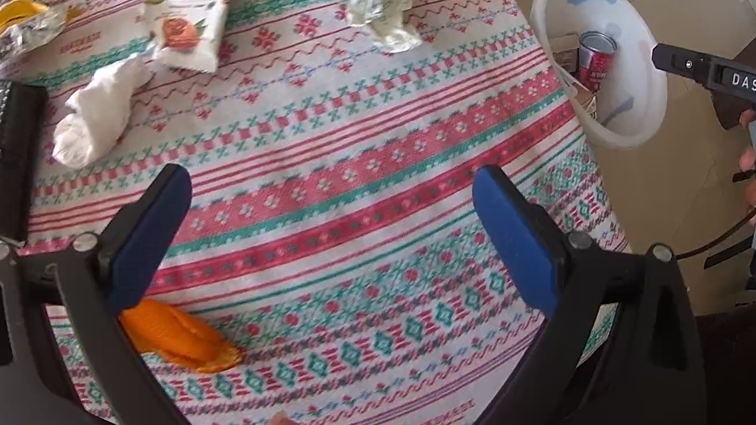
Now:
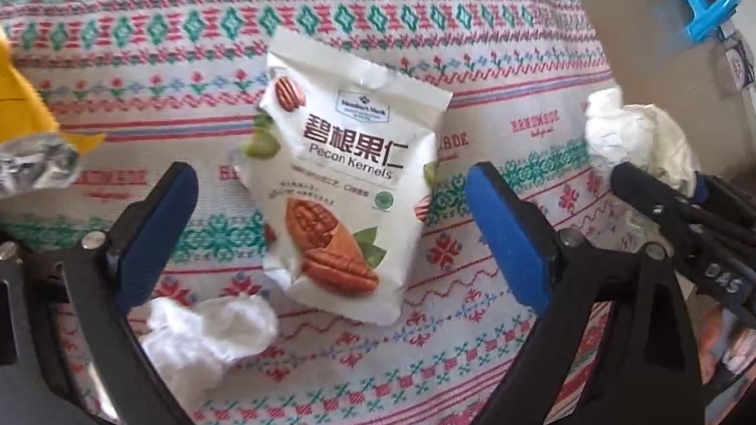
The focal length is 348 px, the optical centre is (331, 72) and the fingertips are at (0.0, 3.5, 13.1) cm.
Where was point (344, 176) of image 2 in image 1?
[194, 2]
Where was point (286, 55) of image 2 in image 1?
out of view
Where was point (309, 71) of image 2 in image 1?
out of view
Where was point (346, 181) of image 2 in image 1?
[194, 4]
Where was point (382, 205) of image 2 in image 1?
[210, 7]
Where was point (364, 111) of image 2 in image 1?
out of view
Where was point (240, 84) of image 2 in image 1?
out of view
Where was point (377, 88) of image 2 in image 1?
out of view
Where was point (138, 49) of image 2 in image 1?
out of view
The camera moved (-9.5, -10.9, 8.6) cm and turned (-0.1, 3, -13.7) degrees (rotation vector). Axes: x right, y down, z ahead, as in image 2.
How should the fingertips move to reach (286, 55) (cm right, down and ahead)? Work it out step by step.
In image 1: out of view, so can't triangulate
Estimated depth ≈ 12.7 cm
Right of the camera = (x − centre x) × depth ÷ focal length = (286 − 331) × 12.7 ÷ 348 = -1.6 cm
Down from the camera = (y − centre y) × depth ÷ focal length = (55 − 72) × 12.7 ÷ 348 = -0.6 cm
From the fingertips = (right, down, depth) − fingertips = (-1.6, -0.6, 12.7) − (0.0, 3.5, 13.1) = (-1.6, -4.1, -0.4) cm
Is that point where the fingertips would close? no
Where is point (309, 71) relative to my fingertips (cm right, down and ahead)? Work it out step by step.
In image 1: out of view, so can't triangulate
Estimated depth ≈ 12.4 cm
Right of the camera = (x − centre x) × depth ÷ focal length = (309 − 331) × 12.4 ÷ 348 = -0.8 cm
Down from the camera = (y − centre y) × depth ÷ focal length = (71 − 72) × 12.4 ÷ 348 = 0.0 cm
From the fingertips = (right, down, depth) − fingertips = (-0.8, 0.0, 12.4) − (0.0, 3.5, 13.1) = (-0.8, -3.5, -0.7) cm
Is that point where the fingertips would close? no
